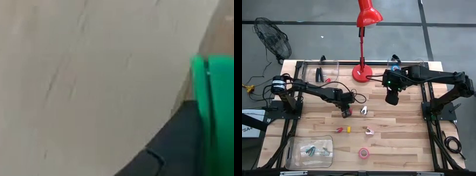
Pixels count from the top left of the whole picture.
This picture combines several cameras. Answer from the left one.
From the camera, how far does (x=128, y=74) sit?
11.0 cm

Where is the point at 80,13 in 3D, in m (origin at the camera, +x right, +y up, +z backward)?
(-0.010, 0.021, -0.109)

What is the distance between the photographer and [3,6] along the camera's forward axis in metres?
0.112

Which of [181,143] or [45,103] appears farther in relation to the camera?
[45,103]

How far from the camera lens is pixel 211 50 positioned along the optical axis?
10.5cm

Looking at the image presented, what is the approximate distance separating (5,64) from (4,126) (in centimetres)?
1.8

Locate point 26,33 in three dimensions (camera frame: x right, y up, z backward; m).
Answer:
(-0.025, 0.016, -0.112)

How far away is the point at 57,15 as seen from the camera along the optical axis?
11.0 cm

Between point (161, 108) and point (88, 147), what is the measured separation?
0.079 feet

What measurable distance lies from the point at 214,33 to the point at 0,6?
60 millimetres

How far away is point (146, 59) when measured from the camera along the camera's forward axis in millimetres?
108

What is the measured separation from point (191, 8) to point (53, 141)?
0.055 meters

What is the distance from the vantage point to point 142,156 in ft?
0.241

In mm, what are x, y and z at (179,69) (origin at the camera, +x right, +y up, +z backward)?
(18, 5, -107)

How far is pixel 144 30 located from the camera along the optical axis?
0.107 meters

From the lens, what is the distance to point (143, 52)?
0.354 ft

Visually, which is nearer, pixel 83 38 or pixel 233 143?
pixel 233 143

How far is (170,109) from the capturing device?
0.109 metres

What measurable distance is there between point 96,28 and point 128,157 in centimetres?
3.8

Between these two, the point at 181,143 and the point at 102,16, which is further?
the point at 102,16

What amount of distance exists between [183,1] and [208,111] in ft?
0.109
